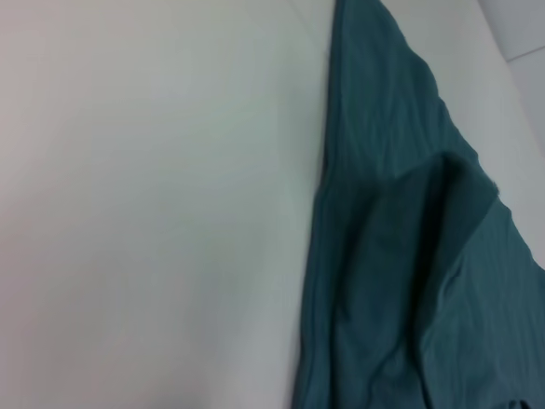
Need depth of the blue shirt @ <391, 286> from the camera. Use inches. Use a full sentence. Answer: In this image, the depth of the blue shirt @ <391, 286> is roughly 11.3 inches.
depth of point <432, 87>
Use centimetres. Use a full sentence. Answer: The camera is separated from point <432, 87> by 52.1 centimetres.
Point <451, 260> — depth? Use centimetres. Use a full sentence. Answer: The camera sees point <451, 260> at a depth of 27.3 centimetres.
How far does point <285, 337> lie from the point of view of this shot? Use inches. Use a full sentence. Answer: Point <285, 337> appears at a camera distance of 9.6 inches.
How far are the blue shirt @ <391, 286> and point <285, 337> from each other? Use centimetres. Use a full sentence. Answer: Going straight from the blue shirt @ <391, 286> to point <285, 337> covers 7.1 centimetres.
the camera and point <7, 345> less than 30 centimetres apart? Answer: Yes.
